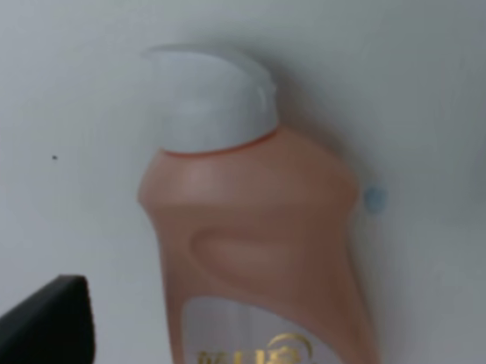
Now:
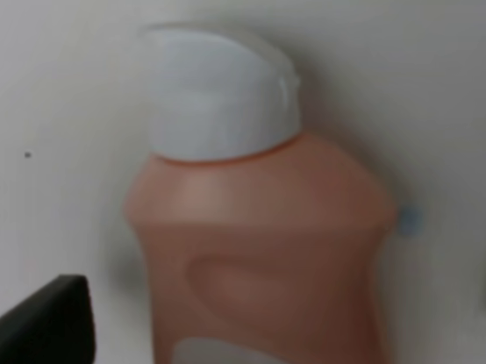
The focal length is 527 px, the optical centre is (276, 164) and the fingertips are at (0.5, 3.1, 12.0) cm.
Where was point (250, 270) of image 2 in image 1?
[242, 239]
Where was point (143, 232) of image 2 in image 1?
[154, 213]
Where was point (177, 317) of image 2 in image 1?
[185, 280]
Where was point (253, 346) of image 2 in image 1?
[247, 302]
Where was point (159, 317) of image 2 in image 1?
[170, 282]
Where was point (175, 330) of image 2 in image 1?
[185, 291]
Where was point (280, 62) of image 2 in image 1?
[258, 74]
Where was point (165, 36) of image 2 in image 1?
[164, 53]
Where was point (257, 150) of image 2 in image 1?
[243, 142]
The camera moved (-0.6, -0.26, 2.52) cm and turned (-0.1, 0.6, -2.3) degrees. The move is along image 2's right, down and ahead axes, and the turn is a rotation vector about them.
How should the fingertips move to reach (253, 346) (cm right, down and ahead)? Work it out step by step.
In image 1: (247, 302)
Lens distortion: small
Without the rotation = (247, 302) rotated by (0.1, -0.6, 2.3) degrees = (236, 300)
Shift in y = 300 − 346 = -46 px
Pixels from centre = 300 − 164 = 136 px
Depth = (focal length × move down − pixels from centre × move ahead) / shift = (527 × (-0.26) − 136 × 2.52) / (-46) = (-137.02 − 342.72) / (-46) = -479.74 / (-46) = 10.4 cm
Right of the camera = (x − centre x) × depth / focal length = (253 − 276) × 10.4 / 527 = -0.5 cm
Down from the camera = (y − centre y) × depth / focal length = (346 − 164) × 10.4 / 527 = 3.6 cm
Offset = (right, down, depth) − fingertips = (-0.5, 3.6, 10.4) − (0.5, 3.1, 12.0) = (-1.0, 0.5, -1.6) cm
Between the fingers? yes
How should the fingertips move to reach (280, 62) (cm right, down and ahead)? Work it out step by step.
In image 1: (258, 74)
Lens distortion: small
Without the rotation = (258, 74) rotated by (0.1, -0.6, 2.3) degrees = (256, 72)
Shift in x = 256 − 280 = -24 px
Pixels from centre = 256 − 276 = -20 px
Depth = (focal length × move right − pixels from centre × move ahead) / shift = (527 × (-0.6) − (-20) × 2.52) / (-24) = (-316.2 − (-50.4)) / (-24) = -265.8 / (-24) = 11.1 cm
Right of the camera = (x − centre x) × depth / focal length = (280 − 276) × 11.1 / 527 = 0.1 cm
Down from the camera = (y − centre y) × depth / focal length = (62 − 164) × 11.1 / 527 = -2.1 cm
Offset = (right, down, depth) − fingertips = (0.1, -2.1, 11.1) − (0.5, 3.1, 12.0) = (-0.4, -5.2, -0.9) cm
Between the fingers? no
